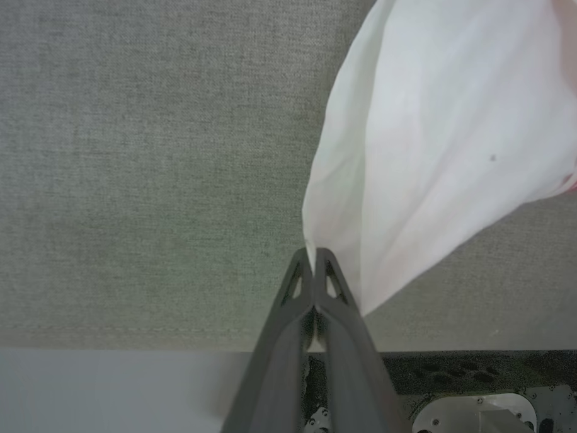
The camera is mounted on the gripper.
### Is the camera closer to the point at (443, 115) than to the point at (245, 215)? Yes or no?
Yes

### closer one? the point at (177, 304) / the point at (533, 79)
The point at (533, 79)

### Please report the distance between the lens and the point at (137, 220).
15.1 centimetres

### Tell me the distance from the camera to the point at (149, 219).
15.1 centimetres

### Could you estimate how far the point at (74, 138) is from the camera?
14.6 centimetres

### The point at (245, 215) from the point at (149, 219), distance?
4.5 centimetres

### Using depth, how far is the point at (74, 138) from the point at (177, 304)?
9.0 centimetres

